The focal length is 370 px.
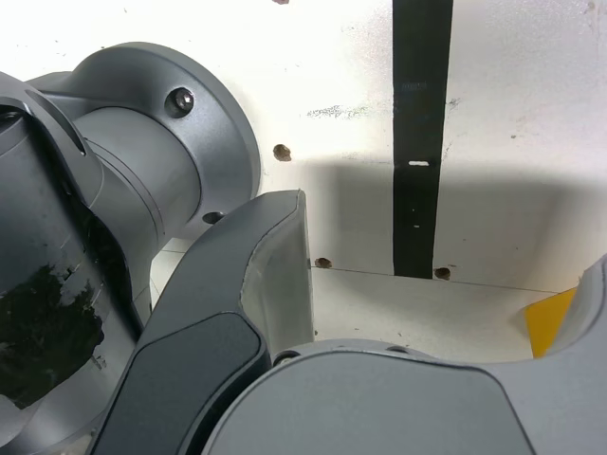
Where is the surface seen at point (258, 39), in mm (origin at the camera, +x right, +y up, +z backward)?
(-17, 76, -149)

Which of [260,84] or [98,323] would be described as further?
[260,84]

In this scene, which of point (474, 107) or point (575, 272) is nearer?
point (474, 107)

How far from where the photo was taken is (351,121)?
159 mm

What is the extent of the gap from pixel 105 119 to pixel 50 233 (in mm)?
63

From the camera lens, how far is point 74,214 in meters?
0.114

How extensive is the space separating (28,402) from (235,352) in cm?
8.9

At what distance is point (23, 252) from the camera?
0.099 m

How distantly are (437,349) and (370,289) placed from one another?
6.2 cm

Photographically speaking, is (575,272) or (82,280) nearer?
(82,280)

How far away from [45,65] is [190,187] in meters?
0.104

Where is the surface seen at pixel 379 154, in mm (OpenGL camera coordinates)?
(35, 33, -164)

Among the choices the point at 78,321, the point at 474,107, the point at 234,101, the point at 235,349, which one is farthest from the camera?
the point at 234,101

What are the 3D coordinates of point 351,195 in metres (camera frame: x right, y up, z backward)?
(0.025, 0.016, -0.181)

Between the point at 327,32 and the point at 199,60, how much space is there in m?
0.059

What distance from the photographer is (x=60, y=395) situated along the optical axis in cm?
11.9

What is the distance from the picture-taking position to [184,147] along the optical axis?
16.4 centimetres

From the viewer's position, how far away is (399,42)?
135 mm

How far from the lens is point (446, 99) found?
0.468 feet

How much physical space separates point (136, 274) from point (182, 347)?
3.14 inches

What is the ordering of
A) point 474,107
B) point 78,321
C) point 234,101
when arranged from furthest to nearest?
point 234,101 > point 474,107 > point 78,321

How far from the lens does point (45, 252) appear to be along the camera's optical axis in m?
0.105

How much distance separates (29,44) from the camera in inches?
7.14
